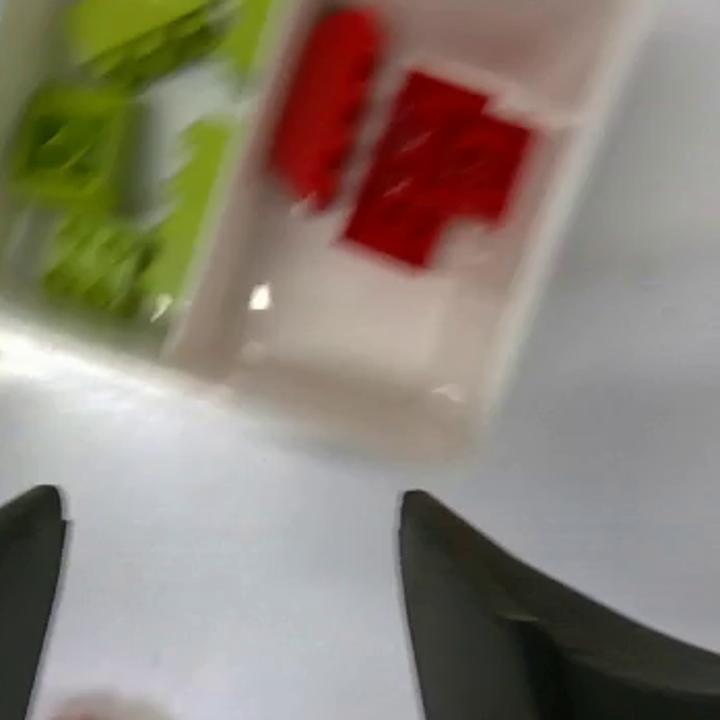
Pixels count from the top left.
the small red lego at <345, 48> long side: 6 centimetres
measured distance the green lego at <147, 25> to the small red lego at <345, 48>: 7 centimetres
